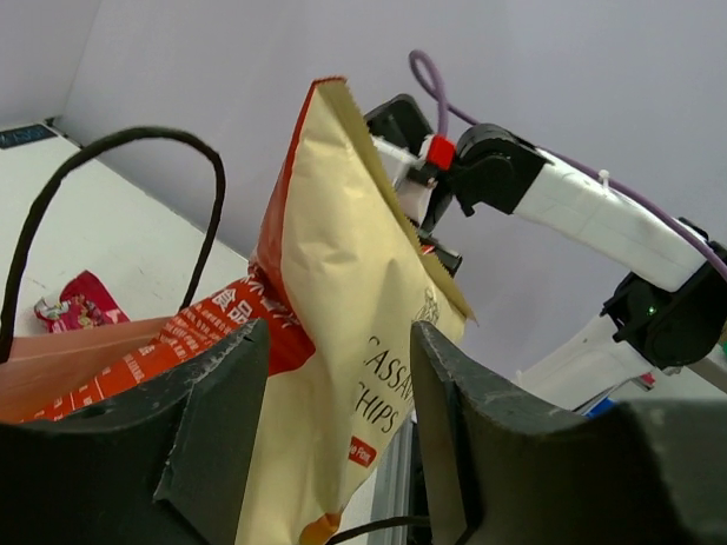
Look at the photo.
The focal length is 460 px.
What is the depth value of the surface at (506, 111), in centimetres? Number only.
66.9
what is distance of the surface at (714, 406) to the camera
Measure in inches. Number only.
1.4
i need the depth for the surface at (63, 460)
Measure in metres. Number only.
0.047
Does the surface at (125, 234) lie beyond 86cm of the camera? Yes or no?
No.
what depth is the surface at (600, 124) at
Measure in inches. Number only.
25.9
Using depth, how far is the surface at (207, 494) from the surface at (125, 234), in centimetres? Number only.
64.4
